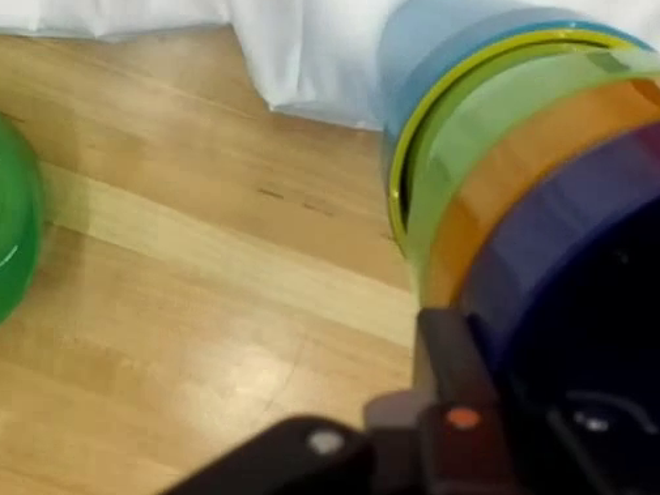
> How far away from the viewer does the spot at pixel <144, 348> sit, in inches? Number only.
18.1
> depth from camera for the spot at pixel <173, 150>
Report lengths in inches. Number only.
16.8
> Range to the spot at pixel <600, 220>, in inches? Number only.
5.8
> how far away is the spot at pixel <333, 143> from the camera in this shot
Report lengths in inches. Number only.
16.6
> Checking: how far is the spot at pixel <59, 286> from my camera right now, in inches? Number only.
17.7
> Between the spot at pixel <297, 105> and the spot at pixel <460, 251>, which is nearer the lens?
spot at pixel <460, 251>
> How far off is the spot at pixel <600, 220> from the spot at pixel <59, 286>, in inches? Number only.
13.7
